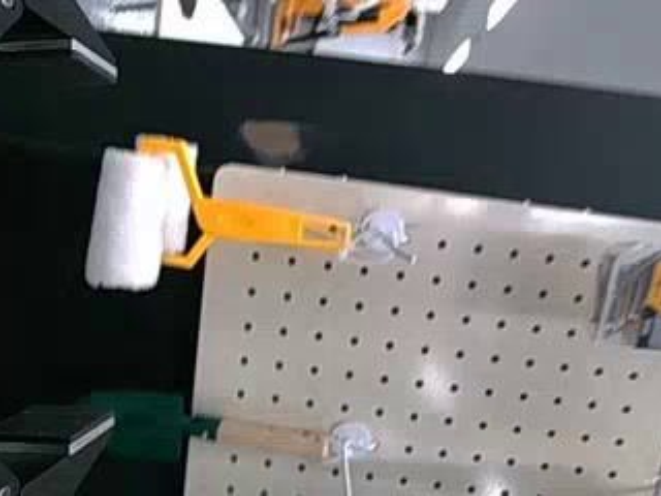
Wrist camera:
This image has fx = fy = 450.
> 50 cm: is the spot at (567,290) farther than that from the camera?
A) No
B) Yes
A)
